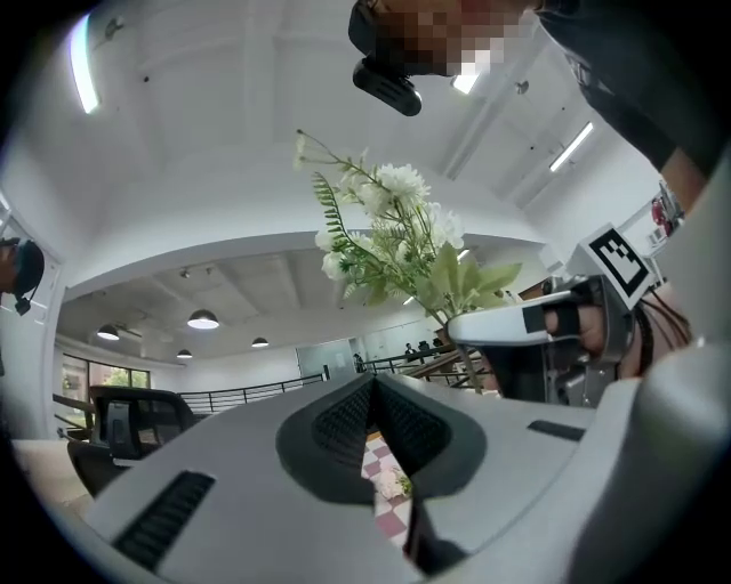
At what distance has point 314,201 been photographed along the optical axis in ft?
4.299

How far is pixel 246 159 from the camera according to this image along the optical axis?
1340 millimetres

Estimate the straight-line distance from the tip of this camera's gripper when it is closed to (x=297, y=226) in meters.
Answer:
1.277

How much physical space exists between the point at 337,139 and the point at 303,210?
1.297 m

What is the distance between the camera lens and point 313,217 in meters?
1.230

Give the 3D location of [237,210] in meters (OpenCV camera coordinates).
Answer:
(-1.013, -0.630, 1.083)

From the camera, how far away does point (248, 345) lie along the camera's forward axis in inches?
178.17

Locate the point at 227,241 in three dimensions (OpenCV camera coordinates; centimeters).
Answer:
(-95.2, -34.2, 96.8)

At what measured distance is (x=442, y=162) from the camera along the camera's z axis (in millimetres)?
2247

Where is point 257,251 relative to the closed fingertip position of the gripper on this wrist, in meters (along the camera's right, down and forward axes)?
(-0.846, -0.357, 1.064)

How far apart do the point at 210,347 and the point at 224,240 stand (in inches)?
206.30

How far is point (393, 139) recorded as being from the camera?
183.0cm

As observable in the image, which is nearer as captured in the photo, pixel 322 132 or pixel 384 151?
pixel 322 132

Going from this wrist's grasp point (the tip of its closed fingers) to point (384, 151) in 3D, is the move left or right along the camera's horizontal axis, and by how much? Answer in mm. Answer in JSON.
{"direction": "right", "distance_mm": 227}

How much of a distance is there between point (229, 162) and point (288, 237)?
130.9cm

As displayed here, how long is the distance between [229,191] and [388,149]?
6.579 ft

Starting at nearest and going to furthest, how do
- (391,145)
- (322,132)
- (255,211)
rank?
1. (255,211)
2. (322,132)
3. (391,145)

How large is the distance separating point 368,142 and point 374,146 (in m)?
0.104

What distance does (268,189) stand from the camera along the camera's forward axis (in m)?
1.245

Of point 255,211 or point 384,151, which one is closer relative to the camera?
point 255,211

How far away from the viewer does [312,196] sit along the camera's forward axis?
1327mm

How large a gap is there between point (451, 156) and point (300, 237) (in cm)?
271.0

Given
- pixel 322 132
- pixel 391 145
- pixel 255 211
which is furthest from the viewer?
pixel 391 145

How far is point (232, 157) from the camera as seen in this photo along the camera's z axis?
1.301 metres

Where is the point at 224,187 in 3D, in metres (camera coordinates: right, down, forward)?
(-1.277, -0.930, 1.141)
